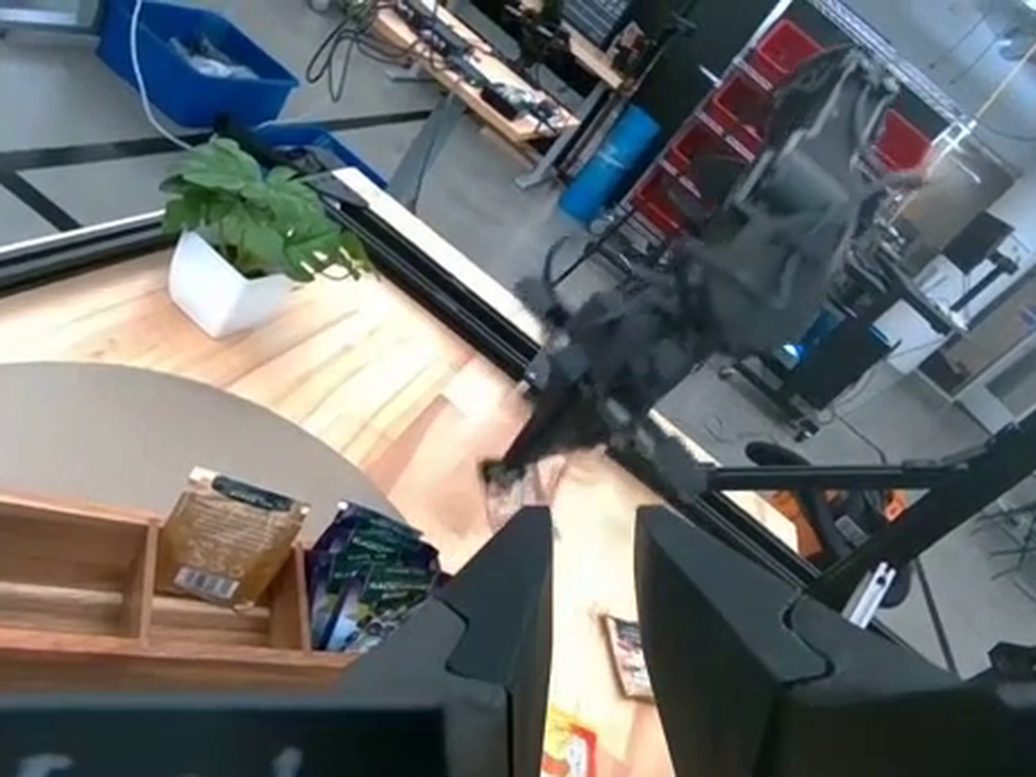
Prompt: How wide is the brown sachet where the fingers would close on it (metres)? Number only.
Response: 0.065

